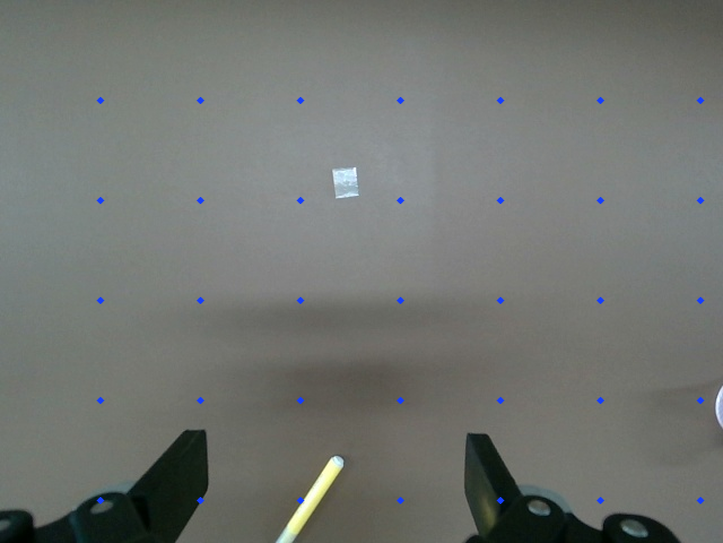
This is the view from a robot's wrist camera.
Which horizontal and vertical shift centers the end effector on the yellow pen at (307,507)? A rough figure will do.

Left: 5 cm / down: 22 cm.

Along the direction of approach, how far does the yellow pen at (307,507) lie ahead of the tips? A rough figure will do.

29 cm.

